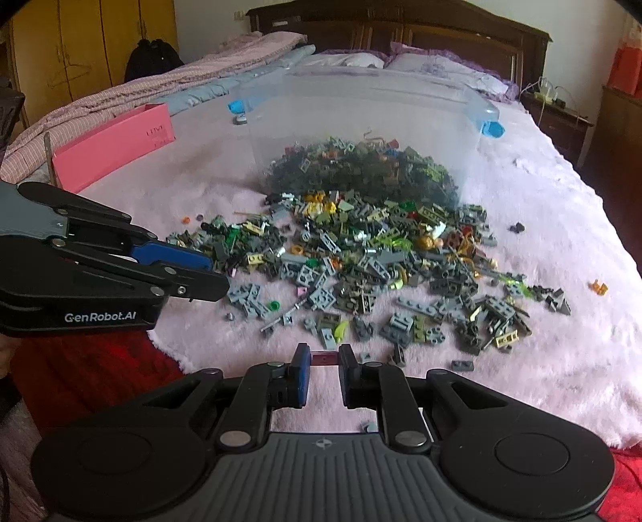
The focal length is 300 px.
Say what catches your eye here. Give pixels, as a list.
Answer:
- small dark-red flat brick [324,358]

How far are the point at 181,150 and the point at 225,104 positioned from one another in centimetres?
49.6

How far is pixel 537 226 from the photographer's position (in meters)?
0.315

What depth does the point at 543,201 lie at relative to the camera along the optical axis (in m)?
0.363

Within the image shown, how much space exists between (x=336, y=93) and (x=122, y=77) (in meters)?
2.802

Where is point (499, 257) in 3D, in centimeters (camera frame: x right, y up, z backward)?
(18.4, 2.3, -27.6)

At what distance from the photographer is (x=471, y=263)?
0.873ft

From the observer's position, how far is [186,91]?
0.954 meters

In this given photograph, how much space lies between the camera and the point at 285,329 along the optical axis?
0.221m

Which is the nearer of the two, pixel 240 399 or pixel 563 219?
pixel 240 399

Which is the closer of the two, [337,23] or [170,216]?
[170,216]

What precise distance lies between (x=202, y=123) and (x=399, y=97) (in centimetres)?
63.7

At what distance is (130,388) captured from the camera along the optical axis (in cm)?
17.4

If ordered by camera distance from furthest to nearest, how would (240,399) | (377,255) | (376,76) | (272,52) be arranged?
(272,52) > (376,76) > (377,255) > (240,399)

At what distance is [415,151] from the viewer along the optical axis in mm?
282

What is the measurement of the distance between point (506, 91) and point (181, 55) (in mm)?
2830

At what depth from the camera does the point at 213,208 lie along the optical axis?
1.119 ft

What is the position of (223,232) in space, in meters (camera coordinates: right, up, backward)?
(-0.107, 0.050, -0.303)
